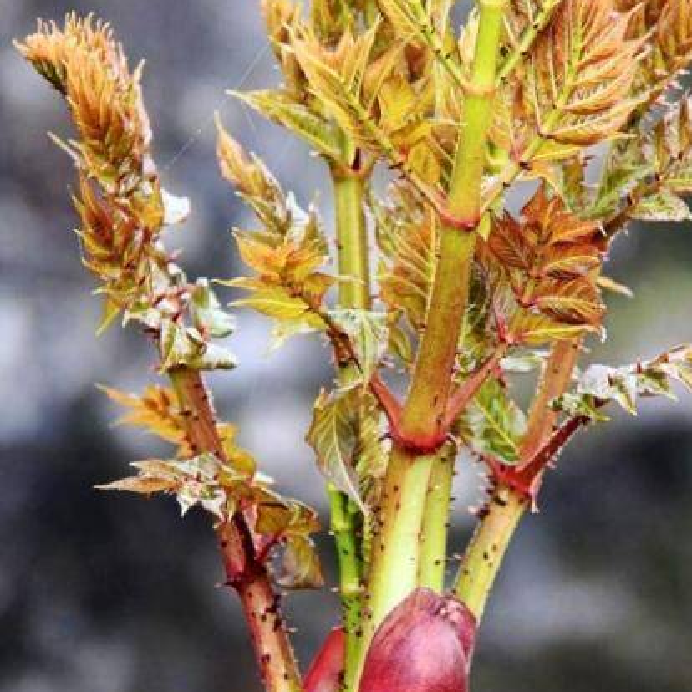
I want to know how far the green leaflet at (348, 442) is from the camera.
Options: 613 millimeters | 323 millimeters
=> 323 millimeters
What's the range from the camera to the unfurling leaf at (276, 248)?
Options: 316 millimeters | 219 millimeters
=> 316 millimeters
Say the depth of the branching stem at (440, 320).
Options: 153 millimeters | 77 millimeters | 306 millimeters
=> 306 millimeters
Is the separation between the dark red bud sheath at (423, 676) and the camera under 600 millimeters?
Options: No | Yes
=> Yes
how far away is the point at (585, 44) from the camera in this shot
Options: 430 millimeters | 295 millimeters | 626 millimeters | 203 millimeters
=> 295 millimeters
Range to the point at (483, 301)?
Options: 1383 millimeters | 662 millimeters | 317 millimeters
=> 317 millimeters
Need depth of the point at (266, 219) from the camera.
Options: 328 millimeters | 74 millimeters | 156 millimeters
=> 328 millimeters
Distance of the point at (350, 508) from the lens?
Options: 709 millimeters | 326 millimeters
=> 326 millimeters
